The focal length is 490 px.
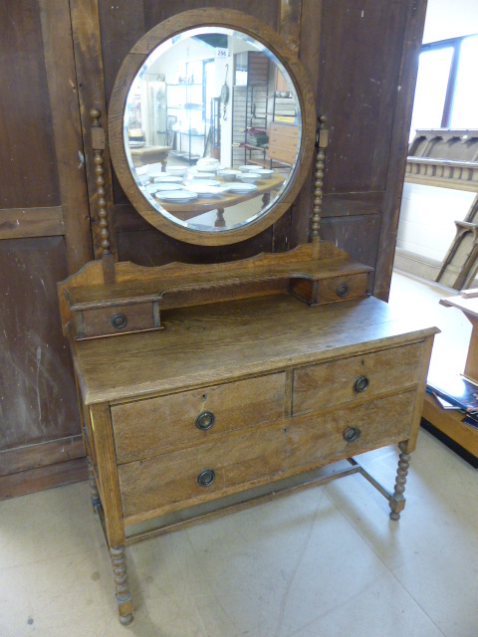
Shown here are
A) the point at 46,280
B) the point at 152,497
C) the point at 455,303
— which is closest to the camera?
the point at 152,497

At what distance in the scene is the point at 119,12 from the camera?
1491 millimetres

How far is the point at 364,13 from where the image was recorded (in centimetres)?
182

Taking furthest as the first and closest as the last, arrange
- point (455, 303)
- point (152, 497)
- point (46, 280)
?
1. point (455, 303)
2. point (46, 280)
3. point (152, 497)

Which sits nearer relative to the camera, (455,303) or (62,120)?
(62,120)

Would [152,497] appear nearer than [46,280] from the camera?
Yes

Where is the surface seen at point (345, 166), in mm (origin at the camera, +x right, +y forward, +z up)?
(429, 1992, 614)

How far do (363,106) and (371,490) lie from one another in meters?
1.55

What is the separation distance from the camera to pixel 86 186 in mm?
1640

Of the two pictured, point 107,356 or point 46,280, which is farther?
point 46,280

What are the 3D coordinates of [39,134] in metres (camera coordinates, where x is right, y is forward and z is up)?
(-0.63, 1.55, 0.58)

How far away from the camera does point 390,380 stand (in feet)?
5.32

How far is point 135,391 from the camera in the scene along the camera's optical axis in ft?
4.03

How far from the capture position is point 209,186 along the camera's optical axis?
1684mm

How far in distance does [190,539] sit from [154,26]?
1.73 meters

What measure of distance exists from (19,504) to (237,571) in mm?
907

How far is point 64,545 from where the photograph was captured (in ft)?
5.75

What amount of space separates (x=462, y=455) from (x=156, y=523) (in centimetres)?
140

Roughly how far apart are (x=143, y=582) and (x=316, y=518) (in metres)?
0.67

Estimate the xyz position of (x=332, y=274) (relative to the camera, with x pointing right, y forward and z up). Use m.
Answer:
(0.33, 1.75, 0.16)

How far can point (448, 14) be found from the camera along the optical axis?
375 cm

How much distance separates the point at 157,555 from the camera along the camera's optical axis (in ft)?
5.67

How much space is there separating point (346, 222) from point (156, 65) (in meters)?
0.99
